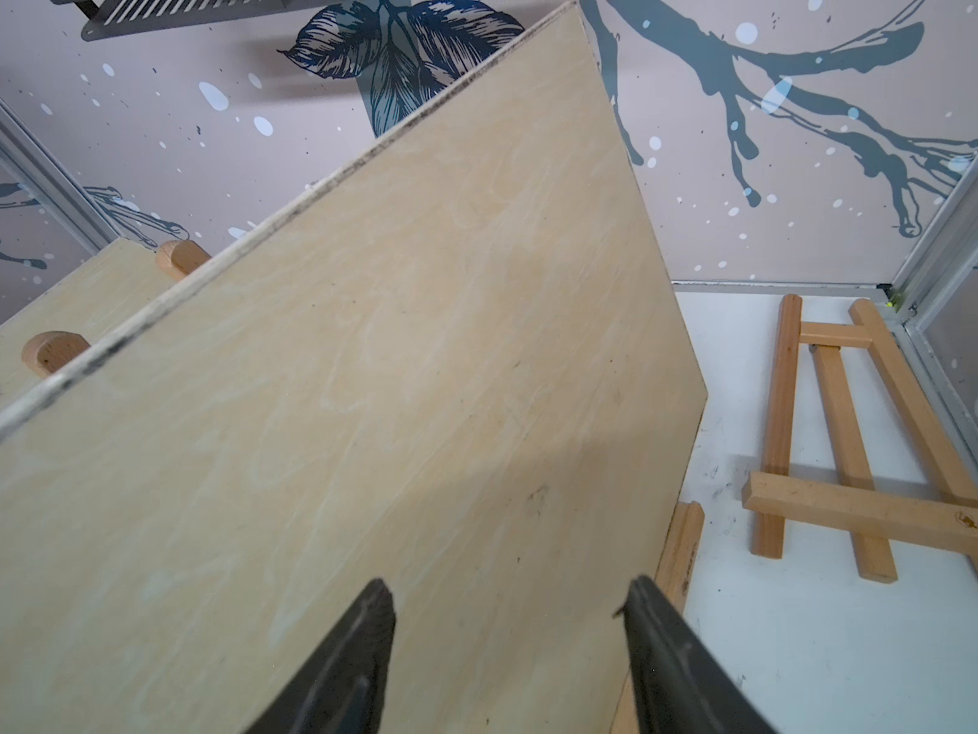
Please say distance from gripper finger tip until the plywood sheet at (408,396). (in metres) 0.071m, roughly.
